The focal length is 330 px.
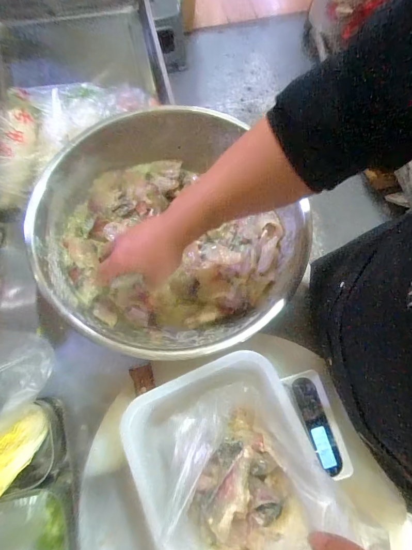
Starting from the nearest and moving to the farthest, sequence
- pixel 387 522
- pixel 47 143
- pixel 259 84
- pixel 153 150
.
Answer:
1. pixel 387 522
2. pixel 153 150
3. pixel 47 143
4. pixel 259 84

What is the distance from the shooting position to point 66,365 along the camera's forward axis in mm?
495

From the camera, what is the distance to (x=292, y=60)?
1.731 metres

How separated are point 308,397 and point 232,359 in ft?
0.456

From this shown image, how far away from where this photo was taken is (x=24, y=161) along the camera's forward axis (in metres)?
0.609

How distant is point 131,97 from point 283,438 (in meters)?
0.642

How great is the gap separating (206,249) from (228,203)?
171 millimetres

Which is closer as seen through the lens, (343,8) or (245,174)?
(245,174)

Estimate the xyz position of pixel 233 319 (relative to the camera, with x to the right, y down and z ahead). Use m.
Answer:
(0.041, 0.067, 0.500)

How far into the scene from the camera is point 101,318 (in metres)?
0.472

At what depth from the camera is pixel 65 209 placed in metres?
0.518

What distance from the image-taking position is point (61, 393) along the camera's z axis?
48.5cm

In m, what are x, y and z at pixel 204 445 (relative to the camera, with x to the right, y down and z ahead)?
(-0.002, 0.167, 0.321)

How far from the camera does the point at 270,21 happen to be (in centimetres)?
183.8

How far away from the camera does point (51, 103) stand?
2.151 feet

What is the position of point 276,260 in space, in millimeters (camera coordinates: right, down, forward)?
(110, -23, 510)

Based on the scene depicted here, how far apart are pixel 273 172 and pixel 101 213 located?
30.4cm

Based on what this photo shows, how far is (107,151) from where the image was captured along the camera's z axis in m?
0.539

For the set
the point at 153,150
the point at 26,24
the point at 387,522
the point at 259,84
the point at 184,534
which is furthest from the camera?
the point at 259,84

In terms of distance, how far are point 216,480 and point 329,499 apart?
0.387ft

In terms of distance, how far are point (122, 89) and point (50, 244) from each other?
36.1 cm

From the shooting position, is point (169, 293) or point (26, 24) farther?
point (26, 24)

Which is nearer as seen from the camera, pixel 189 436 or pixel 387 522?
pixel 189 436
